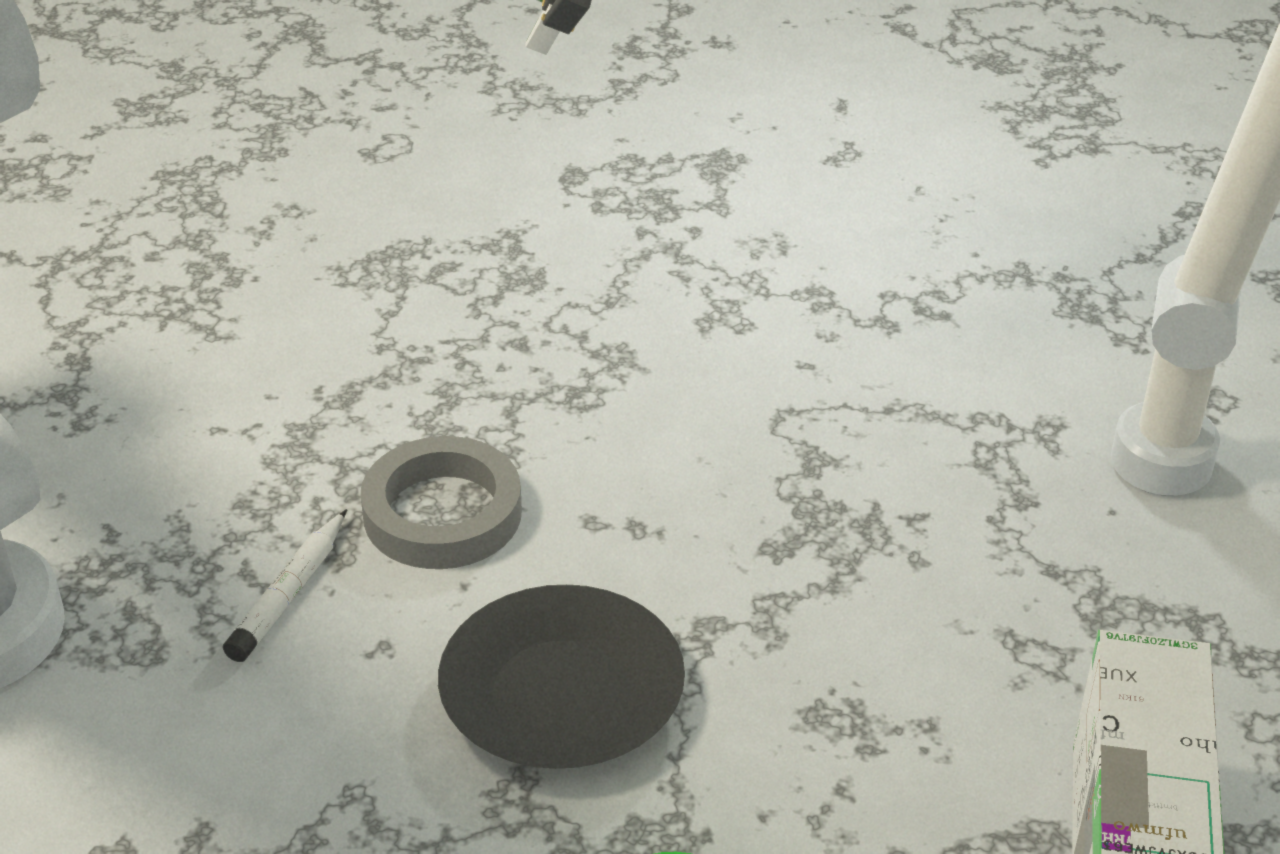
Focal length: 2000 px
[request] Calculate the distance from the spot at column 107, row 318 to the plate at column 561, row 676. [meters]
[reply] Approximately 0.52 m
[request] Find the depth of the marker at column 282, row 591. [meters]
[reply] Approximately 1.31 m
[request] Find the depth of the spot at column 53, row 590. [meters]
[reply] Approximately 1.28 m
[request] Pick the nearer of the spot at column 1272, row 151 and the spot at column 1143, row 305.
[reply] The spot at column 1272, row 151
